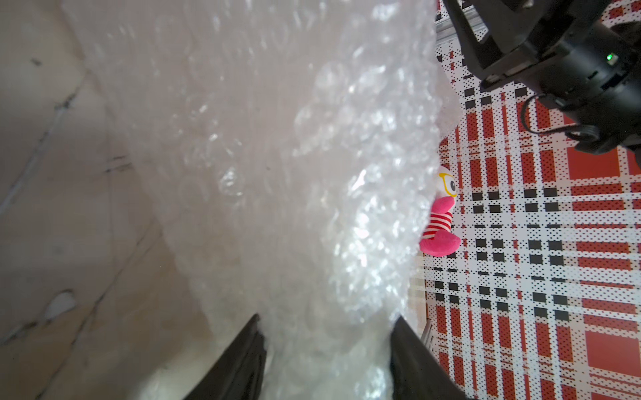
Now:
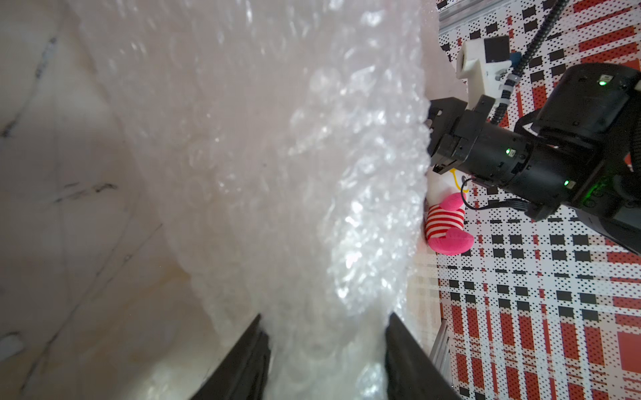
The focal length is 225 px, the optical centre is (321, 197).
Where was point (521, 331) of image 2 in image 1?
[500, 330]
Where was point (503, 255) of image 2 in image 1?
[485, 258]
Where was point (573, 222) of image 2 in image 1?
[549, 229]
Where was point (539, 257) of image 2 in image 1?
[518, 261]
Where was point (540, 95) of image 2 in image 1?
[523, 109]
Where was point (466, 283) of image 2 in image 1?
[450, 284]
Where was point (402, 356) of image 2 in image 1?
on the gripper
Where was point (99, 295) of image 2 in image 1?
[139, 263]
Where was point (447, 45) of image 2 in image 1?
[440, 57]
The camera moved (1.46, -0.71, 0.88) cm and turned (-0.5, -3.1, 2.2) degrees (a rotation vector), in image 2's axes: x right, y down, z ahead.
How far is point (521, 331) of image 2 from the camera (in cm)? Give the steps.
In image 1: (500, 330)
Lens distortion: small, but non-square pixels can throw off triangulation
Depth: about 50.1 cm
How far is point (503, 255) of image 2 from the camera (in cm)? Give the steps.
In image 1: (485, 258)
Lens distortion: small
Without the rotation = (485, 258) rotated by (0.5, 3.1, -2.2) degrees = (506, 252)
Shift in x = 506 - 503 = 3 px, too small to triangulate
Depth: about 52.3 cm
